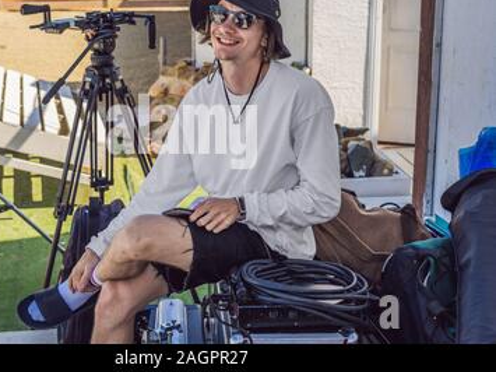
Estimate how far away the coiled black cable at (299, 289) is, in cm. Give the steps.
Opposite edges: (241, 265), (374, 305)
Physical span ≈ 39.2 cm
Span in the image = √((374 − 241)² + (305 − 265)²) = 139 px
Focal length ≈ 970 px
Depth = focal length × physical span / span in the image = 970 × 39.2 / 139 = 273.6 cm
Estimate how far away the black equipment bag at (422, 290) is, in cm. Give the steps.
Opposite edges: (418, 240), (418, 343)
Physical span ≈ 30.3 cm
Span in the image = 343 − 240 = 103 px
Depth = focal length × physical span / span in the image = 970 × 30.3 / 103 = 285.3 cm
